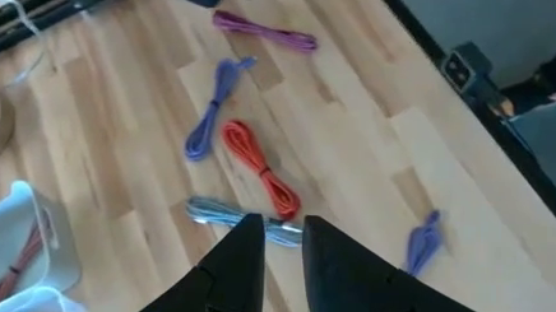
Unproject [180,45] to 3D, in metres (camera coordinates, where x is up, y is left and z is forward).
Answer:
(0.172, 0.153, 0.638)

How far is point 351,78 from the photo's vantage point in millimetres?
581

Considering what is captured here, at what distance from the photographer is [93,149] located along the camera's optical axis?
586mm

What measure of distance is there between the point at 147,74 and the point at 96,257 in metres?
0.281

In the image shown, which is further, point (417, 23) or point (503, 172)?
point (417, 23)

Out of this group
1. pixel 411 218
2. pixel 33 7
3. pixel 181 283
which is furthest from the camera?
pixel 33 7

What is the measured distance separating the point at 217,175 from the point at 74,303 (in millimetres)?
235

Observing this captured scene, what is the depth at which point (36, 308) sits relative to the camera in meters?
0.489

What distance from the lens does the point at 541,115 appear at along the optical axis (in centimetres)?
140.9

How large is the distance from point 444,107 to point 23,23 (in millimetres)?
679

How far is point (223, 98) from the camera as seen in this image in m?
0.591

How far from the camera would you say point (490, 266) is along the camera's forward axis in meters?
0.471

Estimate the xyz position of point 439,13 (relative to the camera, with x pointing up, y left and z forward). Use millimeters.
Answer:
(540, -606, 1622)

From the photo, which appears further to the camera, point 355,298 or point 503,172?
point 503,172

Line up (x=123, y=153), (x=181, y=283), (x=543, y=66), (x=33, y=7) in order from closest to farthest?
1. (x=181, y=283)
2. (x=123, y=153)
3. (x=33, y=7)
4. (x=543, y=66)

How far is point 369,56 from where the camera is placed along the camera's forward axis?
23.26 inches

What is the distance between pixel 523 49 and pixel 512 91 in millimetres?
221

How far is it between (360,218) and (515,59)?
1.306 m

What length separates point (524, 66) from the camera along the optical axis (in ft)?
4.888

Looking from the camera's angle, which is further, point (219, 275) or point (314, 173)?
point (314, 173)

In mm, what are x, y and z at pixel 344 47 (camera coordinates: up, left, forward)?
(154, -94, 601)

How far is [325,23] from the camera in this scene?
0.620 meters

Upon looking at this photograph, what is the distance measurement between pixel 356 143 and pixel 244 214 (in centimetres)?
17.1
